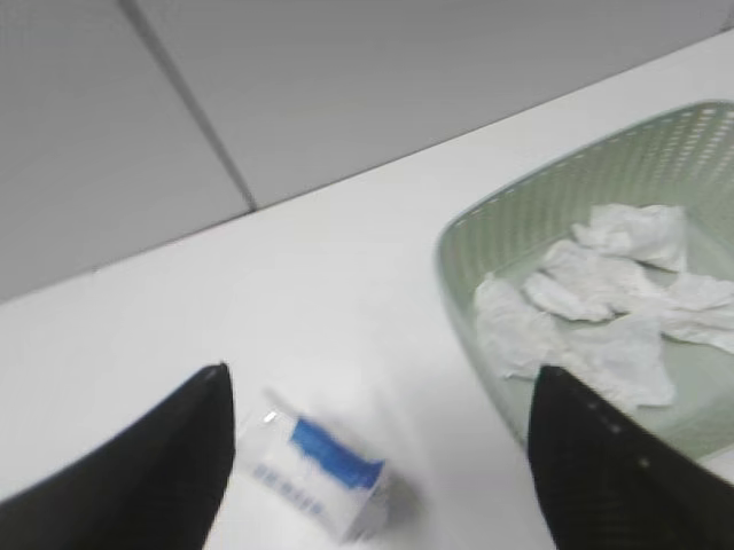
Query: How much left-right adjustment before the fingers are lined up with the basket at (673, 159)? Reply in plain English.
Result: My estimate is 17.8 centimetres right.
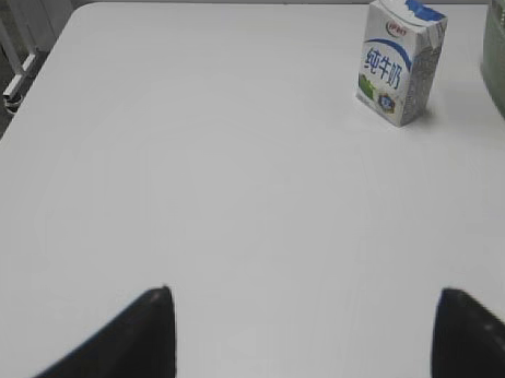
Query: How much left-right adjustment before the fingers are lined up with the blue-and-white carton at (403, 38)? Reply in plain English.
Result: My estimate is 9.0 centimetres right.
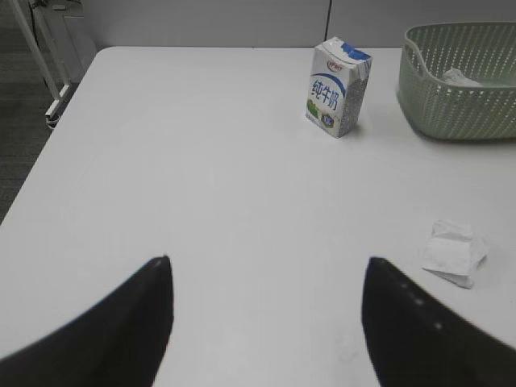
Query: How much left-right adjustment before the fingers are lined up with the blue-and-white carton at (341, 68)? Reply in plain English.
Result: My estimate is 8.9 centimetres right.
